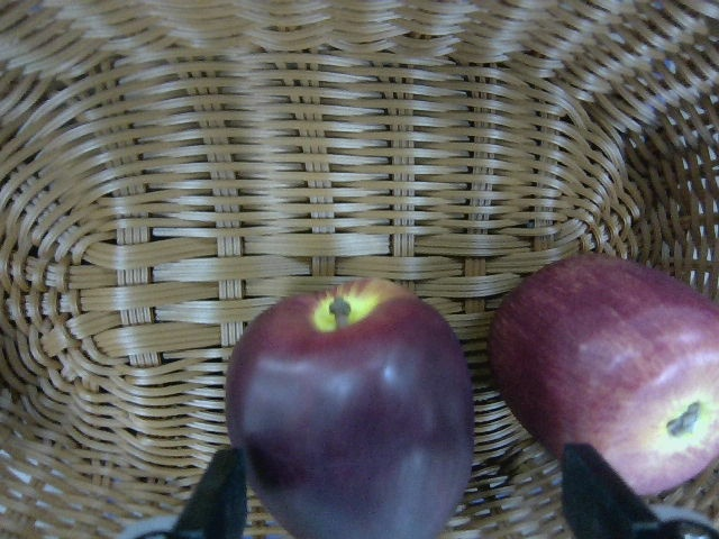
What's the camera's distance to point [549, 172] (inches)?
The depth is 8.3 in.
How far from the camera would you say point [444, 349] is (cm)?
Roughly 15.3 cm.
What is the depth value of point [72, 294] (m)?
Around 0.187 m.
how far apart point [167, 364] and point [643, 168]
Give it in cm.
~21.0 cm
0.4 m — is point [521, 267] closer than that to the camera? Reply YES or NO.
YES
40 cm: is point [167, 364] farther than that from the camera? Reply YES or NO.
NO
